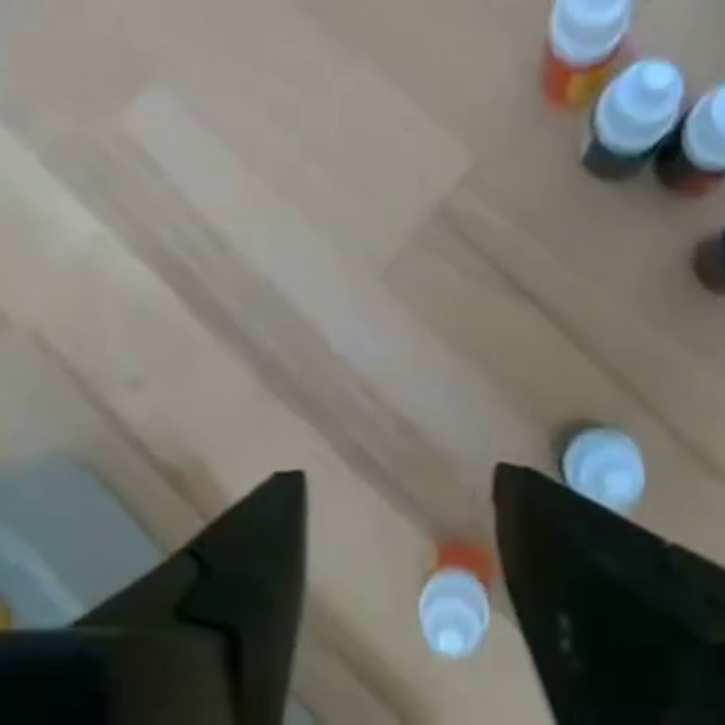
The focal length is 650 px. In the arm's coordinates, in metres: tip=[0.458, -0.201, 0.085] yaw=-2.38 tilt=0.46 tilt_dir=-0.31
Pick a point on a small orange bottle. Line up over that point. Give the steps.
Small orange bottle: at (574, 61)
Going straight down, the gripper lands at: (436, 447)
Error right in the image ≈ 0.037 m
Error up in the image ≈ 0.094 m
Image right, in the arm's axes = (cos(yaw), sin(yaw)) = (cos(-2.38), sin(-2.38)) = (-0.724, -0.690)
Image up, in the arm's axes = (-sin(yaw), cos(yaw)) = (0.690, -0.724)
Move = error right × image right + error up × image up = 0.037 × (-0.724, -0.690) + 0.094 × (0.690, -0.724) = (0.038, -0.094) m
New position = tip + move = (0.458, -0.201) + (0.038, -0.094) = (0.496, -0.295) m
Length of the move = √(0.038² + (-0.094)²) = 0.101 m
Already lined up (within 0.02 m)? 0.101 ≥ 0.02, so no
